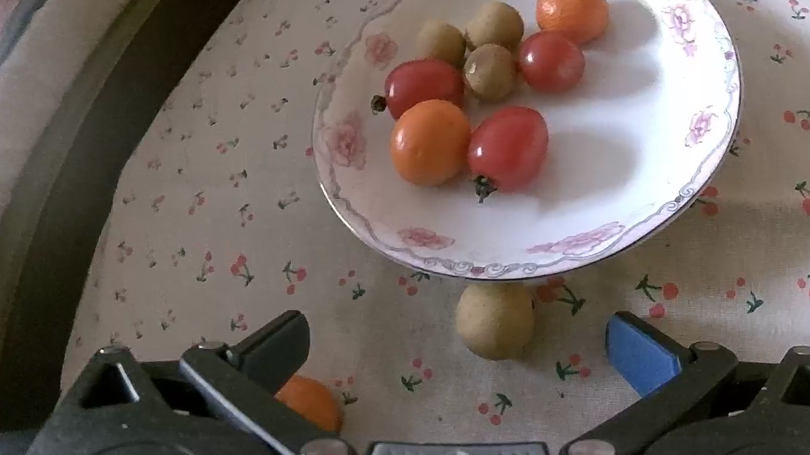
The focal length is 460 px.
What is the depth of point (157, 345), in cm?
21.7
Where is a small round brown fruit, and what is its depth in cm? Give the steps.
Pixel: (488, 69)
Opposite edges: (464, 73), (516, 73)
Size in pixels = 516 - 464 = 52 px
True size ≈ 2.3 cm
Depth = focal length * true size / size in pixels = 460 * 2.3 / 52 = 20.3 cm
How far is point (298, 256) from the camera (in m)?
0.211
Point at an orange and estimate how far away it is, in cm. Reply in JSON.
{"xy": [573, 8], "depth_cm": 18.4}
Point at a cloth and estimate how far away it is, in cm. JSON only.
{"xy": [807, 243], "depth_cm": 13.7}
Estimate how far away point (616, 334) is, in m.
0.124
